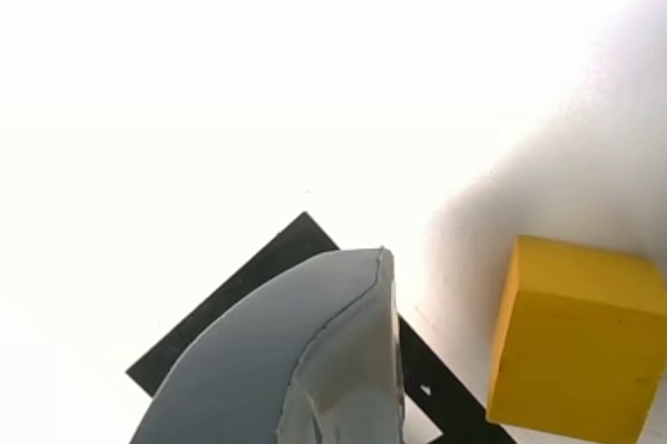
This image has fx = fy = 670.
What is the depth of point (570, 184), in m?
0.19
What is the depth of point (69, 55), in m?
0.20
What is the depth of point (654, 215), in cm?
19.0
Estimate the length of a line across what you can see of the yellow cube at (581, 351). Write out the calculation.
Real size: about 5.4 cm
Edges: (565, 435), (602, 250)
Size in the image = sqrt((602 - 565)^2 + (435 - 250)^2) = 189 px
